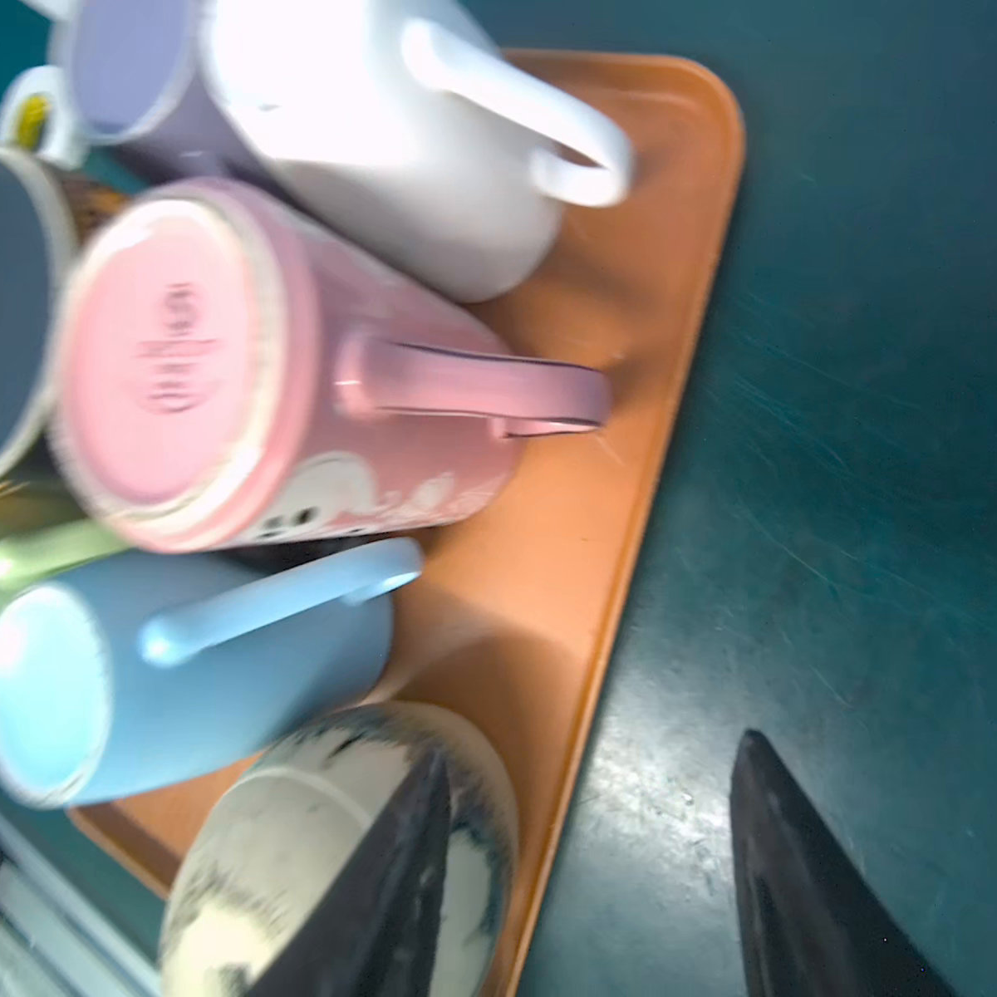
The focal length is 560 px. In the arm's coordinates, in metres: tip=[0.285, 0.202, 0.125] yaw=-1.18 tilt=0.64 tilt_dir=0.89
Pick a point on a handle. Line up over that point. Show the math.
Handle: pixel (370, 569)
Spot straight below the gripper: (672, 646)
Error right in the image ~ -0.098 m
Error up in the image ~ 0.025 m
Image right, in the arm's axes = (cos(yaw), sin(yaw)) = (cos(-1.18), sin(-1.18)) = (0.381, -0.925)
Image up, in the arm's axes = (-sin(yaw), cos(yaw)) = (0.925, 0.381)
Move = error right * image right + error up * image up = -0.098 * (0.381, -0.925) + 0.025 * (0.925, 0.381) = (-0.014, 0.100) m
Target = tip + move = (0.285, 0.202) + (-0.014, 0.100) = (0.271, 0.302) m
Length of the move = sqrt((-0.014)**2 + 0.100**2) = 0.101 m
Lined up to begin with (within 0.02 m)? 0.101 >= 0.02, so no
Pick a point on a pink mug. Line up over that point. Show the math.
Pink mug: pixel (287, 400)
Spot straight below the gripper: (672, 646)
Error right in the image ~ -0.066 m
Error up in the image ~ 0.066 m
Image right, in the arm's axes = (cos(yaw), sin(yaw)) = (cos(-1.18), sin(-1.18)) = (0.381, -0.925)
Image up, in the arm's axes = (-sin(yaw), cos(yaw)) = (0.925, 0.381)
Move = error right * image right + error up * image up = -0.066 * (0.381, -0.925) + 0.066 * (0.925, 0.381) = (0.036, 0.086) m
Target = tip + move = (0.285, 0.202) + (0.036, 0.086) = (0.321, 0.288) m
Length of the move = sqrt(0.036**2 + 0.086**2) = 0.093 m
Lined up to begin with (within 0.02 m)? 0.093 >= 0.02, so no
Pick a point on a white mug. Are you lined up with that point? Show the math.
White mug: pixel (392, 122)
Spot straight below the gripper: (672, 646)
Error right in the image ~ -0.063 m
Error up in the image ~ 0.144 m
Image right, in the arm's axes = (cos(yaw), sin(yaw)) = (cos(-1.18), sin(-1.18)) = (0.381, -0.925)
Image up, in the arm's axes = (-sin(yaw), cos(yaw)) = (0.925, 0.381)
Move = error right * image right + error up * image up = -0.063 * (0.381, -0.925) + 0.144 * (0.925, 0.381) = (0.109, 0.113) m
Target = tip + move = (0.285, 0.202) + (0.109, 0.113) = (0.394, 0.315) m
Length of the move = sqrt(0.109**2 + 0.113**2) = 0.157 m
Lined up (within 0.02 m)? 0.157 >= 0.02, so no
